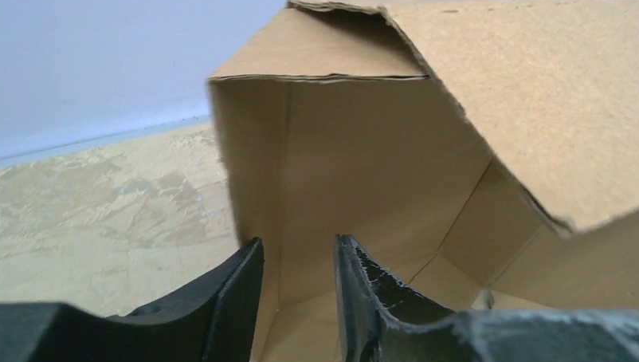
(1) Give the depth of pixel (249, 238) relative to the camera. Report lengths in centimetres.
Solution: 14.4 centimetres.
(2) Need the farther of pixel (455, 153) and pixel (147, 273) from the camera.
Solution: Pixel (147, 273).
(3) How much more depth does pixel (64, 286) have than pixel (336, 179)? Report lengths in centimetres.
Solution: 10.4 centimetres.
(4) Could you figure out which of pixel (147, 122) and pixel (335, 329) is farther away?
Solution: Pixel (147, 122).
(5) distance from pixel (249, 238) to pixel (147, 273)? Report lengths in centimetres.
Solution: 22.0 centimetres.
